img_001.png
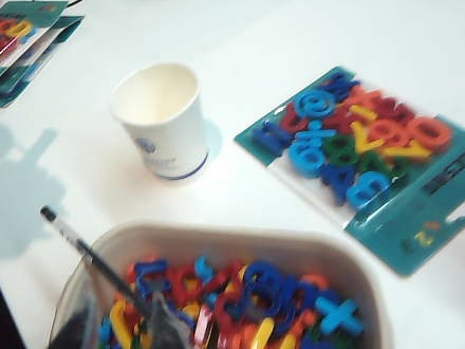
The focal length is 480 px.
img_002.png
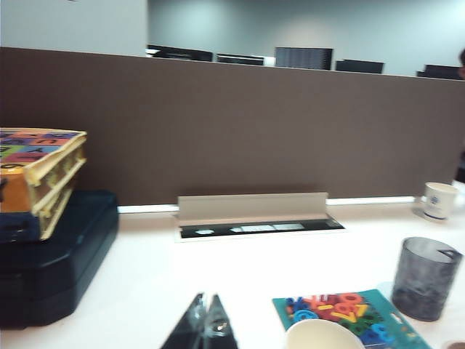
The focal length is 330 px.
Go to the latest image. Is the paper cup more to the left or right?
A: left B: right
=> B: right
